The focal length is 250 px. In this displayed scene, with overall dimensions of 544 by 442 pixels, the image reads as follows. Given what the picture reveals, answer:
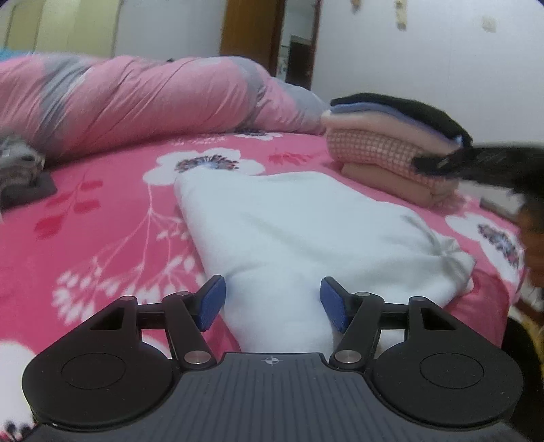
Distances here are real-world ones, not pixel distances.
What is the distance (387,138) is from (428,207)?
154mm

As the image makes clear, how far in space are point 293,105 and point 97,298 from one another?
93.9 centimetres

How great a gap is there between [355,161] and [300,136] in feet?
1.42

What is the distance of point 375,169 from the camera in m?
0.48

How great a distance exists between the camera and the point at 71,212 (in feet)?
0.89

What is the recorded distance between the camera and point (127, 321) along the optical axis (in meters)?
0.07

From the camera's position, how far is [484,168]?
133 mm

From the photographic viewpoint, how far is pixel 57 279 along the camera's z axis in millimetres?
160

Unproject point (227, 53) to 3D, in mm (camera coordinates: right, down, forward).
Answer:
(-415, -1567, 1928)

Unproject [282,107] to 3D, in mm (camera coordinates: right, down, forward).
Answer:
(34, -433, 875)

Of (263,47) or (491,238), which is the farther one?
(263,47)

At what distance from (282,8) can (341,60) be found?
4.344ft

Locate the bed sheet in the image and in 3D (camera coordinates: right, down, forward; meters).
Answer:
(102, 245), at (-0.175, 0.022, 0.218)

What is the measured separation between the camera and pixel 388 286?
0.15 meters

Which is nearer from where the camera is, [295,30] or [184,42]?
[184,42]

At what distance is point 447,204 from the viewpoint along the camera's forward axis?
44.8 centimetres

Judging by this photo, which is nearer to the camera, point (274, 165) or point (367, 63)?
point (274, 165)

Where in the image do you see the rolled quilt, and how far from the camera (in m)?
(136, 99), 0.471 m

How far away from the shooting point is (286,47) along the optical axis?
2.39 metres

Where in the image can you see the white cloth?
[306, 238]
